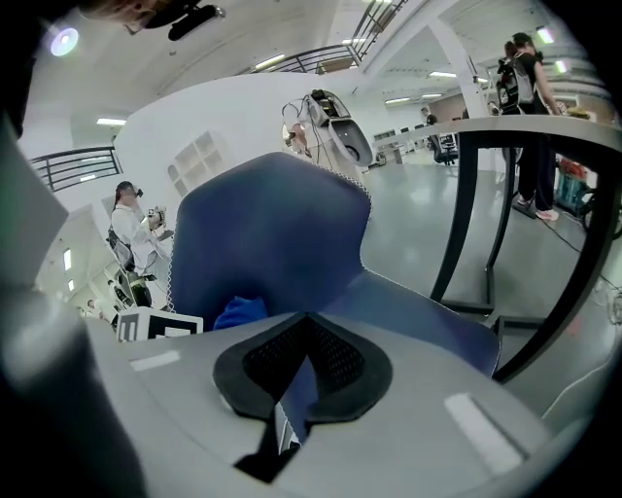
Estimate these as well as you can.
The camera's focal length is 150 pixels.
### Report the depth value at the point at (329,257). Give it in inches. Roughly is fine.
It's roughly 14 in from the lens.

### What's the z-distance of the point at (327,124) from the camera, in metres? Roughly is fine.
The depth is 0.94 m.

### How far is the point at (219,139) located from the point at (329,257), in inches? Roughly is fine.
That's roughly 91 in.

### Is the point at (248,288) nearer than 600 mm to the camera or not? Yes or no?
Yes

